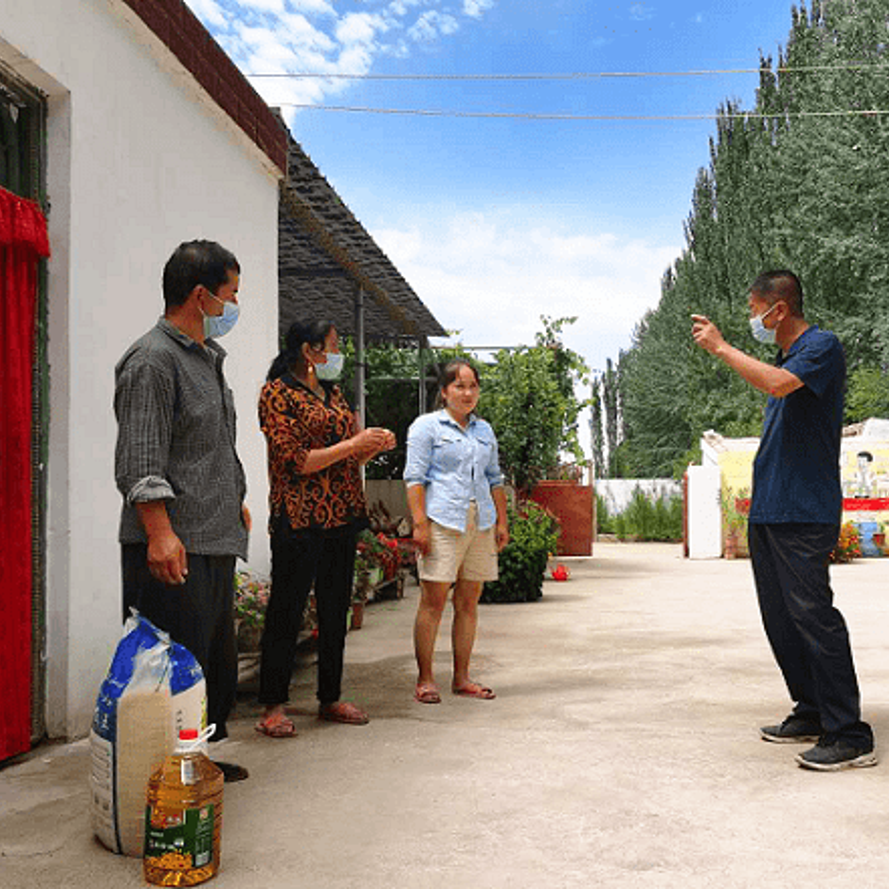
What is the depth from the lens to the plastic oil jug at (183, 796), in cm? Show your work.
Edge pixels: (187, 728), (180, 886)
Real size parallel to the image plane ≈ 39.6 cm
Size in pixels = √((187 − 180)² + (886 − 728)²) = 158 px
Focal length ≈ 1020 px
Distance from the camera = focal length × real size ÷ size in pixels = 1020 × 39.6 ÷ 158 = 255.6 cm
